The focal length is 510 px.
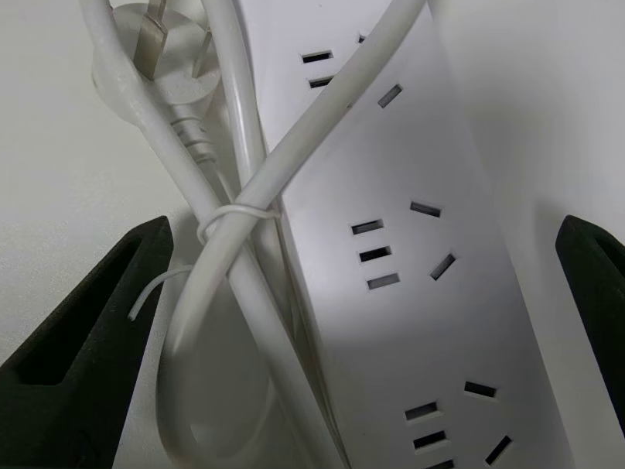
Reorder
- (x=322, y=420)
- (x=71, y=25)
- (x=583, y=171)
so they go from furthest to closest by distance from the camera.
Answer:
(x=583, y=171) > (x=71, y=25) > (x=322, y=420)

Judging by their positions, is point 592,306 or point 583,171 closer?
point 592,306

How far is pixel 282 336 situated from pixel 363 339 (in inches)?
0.73

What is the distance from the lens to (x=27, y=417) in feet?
0.23

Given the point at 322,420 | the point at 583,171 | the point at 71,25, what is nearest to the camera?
the point at 322,420

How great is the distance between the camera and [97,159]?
0.506 ft

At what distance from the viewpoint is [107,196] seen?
0.501 feet

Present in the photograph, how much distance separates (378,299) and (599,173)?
125 mm

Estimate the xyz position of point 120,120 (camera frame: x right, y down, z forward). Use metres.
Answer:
(-0.059, -0.035, 0.158)

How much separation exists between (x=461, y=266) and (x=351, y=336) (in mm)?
31

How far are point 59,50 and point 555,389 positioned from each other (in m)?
0.19

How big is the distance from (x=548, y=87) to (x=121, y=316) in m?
0.17

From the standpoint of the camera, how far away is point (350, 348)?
110 mm

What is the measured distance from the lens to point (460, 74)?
0.18 metres

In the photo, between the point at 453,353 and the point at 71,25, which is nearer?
the point at 453,353

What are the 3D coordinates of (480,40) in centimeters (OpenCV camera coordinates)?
(6.3, -7.2, 19.0)

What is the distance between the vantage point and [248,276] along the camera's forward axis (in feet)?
0.35

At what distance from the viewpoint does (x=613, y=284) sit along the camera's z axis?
100 millimetres

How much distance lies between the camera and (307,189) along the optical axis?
0.11 metres

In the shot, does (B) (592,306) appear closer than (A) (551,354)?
Yes

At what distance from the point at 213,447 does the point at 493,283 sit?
0.294ft

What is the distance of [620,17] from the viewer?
20.5 centimetres

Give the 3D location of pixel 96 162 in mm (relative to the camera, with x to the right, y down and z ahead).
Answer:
(-65, -22, 154)
